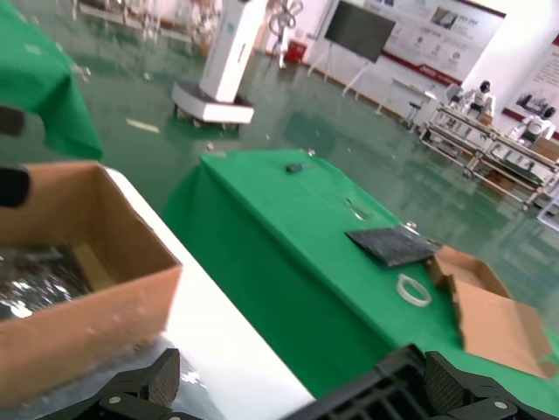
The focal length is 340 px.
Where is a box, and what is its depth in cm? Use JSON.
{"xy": [76, 209], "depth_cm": 52.7}
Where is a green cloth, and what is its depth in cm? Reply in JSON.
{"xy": [263, 227], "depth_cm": 92.3}
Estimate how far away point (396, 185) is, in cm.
416.7
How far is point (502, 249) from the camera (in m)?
3.83
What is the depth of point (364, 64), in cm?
757.6
